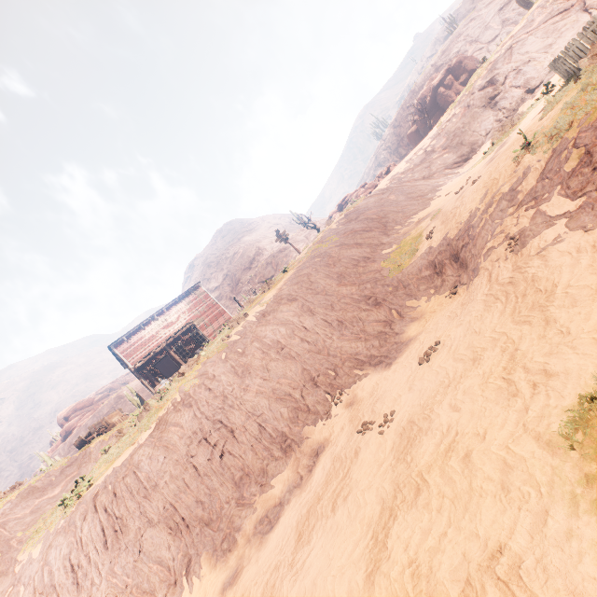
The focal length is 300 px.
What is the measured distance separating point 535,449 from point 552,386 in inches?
37.3

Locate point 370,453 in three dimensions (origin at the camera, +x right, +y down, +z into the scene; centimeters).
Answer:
(154, 331, 637)

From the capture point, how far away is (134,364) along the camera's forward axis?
976 inches

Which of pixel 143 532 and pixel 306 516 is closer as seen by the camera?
pixel 306 516

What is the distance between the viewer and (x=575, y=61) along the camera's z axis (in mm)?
9492

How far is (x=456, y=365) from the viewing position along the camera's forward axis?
6184 mm

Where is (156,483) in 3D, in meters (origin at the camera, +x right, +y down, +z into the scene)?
(-4.95, 6.45, 10.39)

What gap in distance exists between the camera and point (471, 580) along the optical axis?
2.87 meters

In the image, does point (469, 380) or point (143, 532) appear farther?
point (143, 532)

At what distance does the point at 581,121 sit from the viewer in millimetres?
6004

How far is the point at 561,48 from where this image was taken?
2086 centimetres

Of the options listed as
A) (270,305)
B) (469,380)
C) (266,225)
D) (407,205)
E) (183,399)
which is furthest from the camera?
(266,225)

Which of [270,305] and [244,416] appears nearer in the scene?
[244,416]

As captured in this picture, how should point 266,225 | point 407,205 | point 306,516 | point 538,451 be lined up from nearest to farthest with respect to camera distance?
point 538,451 → point 306,516 → point 407,205 → point 266,225

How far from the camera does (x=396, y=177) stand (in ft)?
101

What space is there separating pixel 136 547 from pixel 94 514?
229 cm

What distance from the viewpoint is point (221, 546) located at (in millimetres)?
8633

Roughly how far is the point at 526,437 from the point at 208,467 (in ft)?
33.2

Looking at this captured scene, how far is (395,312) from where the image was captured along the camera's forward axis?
12227 mm

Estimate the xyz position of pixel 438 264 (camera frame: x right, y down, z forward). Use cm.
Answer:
(527, -128, 1120)

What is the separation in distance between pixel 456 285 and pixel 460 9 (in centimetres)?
8743

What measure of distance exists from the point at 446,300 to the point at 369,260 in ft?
19.6

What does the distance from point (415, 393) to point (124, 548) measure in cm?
1048
